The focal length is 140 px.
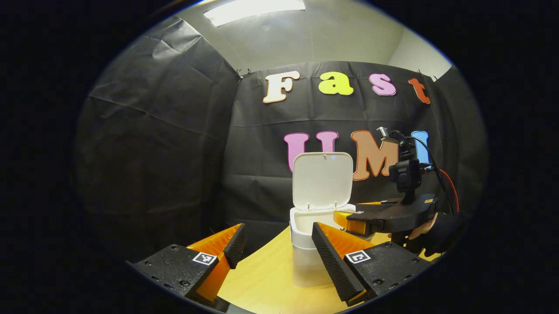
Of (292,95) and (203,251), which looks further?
(292,95)

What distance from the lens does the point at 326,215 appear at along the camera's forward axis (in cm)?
38.7

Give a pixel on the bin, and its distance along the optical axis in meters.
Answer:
[305, 257], 0.238 meters

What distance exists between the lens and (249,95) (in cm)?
92.5

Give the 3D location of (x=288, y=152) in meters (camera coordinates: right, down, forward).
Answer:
(0.050, -0.037, 0.804)

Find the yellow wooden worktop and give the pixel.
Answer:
(266,279)

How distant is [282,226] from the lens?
2.605 feet

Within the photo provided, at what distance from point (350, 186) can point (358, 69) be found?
935mm

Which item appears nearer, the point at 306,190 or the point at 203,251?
the point at 203,251

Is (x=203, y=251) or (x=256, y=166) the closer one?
(x=203, y=251)

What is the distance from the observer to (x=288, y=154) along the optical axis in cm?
80.0

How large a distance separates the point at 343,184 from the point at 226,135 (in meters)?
0.791

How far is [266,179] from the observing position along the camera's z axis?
83.2 cm

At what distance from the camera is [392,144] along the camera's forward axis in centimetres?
57.7

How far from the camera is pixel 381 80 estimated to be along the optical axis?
594mm

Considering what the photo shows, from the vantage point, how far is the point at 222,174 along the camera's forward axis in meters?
0.875

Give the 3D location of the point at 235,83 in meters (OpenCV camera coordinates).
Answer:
(-0.352, -0.674, 0.910)

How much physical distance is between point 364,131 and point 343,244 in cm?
70.7

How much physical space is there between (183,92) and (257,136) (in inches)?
21.36
